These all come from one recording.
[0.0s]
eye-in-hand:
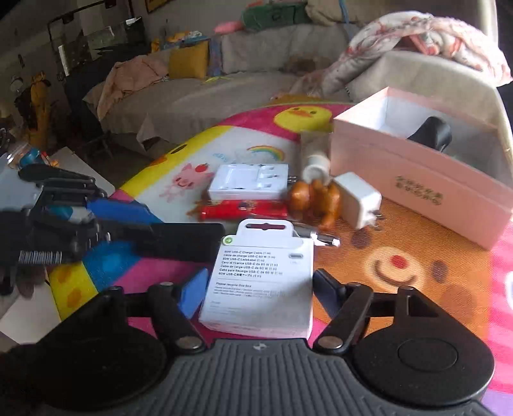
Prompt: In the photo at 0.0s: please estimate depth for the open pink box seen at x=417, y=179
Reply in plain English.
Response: Somewhere near 7.0in.

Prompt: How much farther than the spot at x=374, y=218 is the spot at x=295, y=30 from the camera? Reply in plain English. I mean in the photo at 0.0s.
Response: Around 28.3in, I think.

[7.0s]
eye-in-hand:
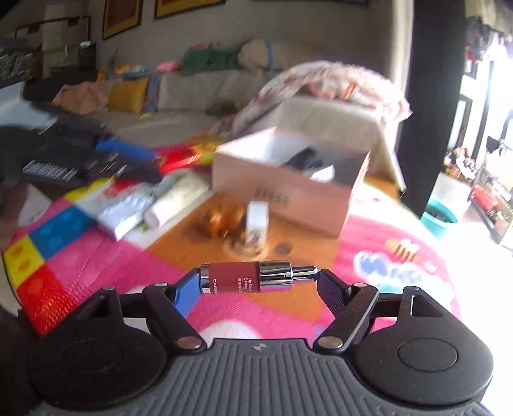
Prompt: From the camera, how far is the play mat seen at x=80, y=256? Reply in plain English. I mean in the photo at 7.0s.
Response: Around 8.6in.

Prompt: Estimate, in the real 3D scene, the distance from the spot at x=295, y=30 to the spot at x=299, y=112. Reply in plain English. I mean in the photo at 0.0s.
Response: Close to 35.1in.

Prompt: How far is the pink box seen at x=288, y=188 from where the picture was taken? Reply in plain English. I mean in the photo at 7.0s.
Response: Approximately 11.4in.

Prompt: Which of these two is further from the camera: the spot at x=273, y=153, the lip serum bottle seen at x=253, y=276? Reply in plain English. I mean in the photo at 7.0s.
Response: I think the spot at x=273, y=153.

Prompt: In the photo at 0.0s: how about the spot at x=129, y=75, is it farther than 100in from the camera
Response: No

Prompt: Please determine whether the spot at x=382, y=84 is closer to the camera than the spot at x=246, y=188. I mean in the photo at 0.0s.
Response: No

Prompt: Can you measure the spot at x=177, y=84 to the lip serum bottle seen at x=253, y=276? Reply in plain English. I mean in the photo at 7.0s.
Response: approx 60.5in

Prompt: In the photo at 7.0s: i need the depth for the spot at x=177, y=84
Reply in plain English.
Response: Around 50.8in.

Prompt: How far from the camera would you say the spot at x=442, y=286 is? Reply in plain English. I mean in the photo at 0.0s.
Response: It's about 5.5in away.

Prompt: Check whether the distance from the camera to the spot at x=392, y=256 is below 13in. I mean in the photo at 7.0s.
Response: Yes

